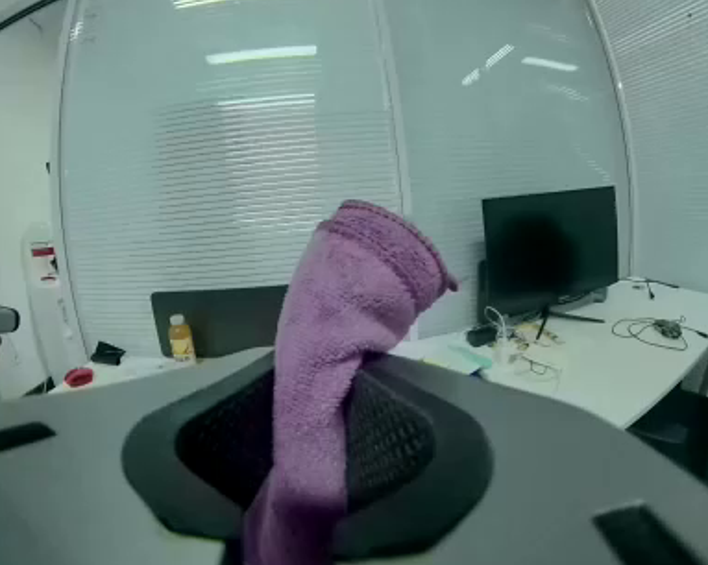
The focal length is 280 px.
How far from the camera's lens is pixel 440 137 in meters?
0.846

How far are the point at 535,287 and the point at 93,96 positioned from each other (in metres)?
1.648

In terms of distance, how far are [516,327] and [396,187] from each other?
2.055 feet

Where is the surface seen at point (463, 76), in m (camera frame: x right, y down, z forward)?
(0.418, -0.707, 0.808)

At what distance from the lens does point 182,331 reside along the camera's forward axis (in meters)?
0.734

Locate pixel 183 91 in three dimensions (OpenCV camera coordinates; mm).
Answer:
(-547, -601, 660)

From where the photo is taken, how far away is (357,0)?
0.677 meters

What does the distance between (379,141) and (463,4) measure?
715mm

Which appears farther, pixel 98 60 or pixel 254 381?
pixel 98 60

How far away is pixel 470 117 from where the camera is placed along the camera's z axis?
84.7 centimetres

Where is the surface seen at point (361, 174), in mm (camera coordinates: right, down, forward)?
(29, -335, 834)

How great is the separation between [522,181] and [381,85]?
24.59 inches

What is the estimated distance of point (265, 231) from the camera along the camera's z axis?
82.5cm

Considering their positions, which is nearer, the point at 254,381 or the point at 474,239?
the point at 254,381

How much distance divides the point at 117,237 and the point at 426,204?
1046 mm

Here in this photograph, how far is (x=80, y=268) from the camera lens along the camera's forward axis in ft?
2.402

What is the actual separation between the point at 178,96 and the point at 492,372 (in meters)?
1.231

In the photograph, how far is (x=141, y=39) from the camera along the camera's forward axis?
567mm

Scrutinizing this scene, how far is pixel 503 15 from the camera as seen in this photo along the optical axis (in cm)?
77.2

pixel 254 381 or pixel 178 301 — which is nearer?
pixel 254 381

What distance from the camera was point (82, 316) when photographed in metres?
0.774
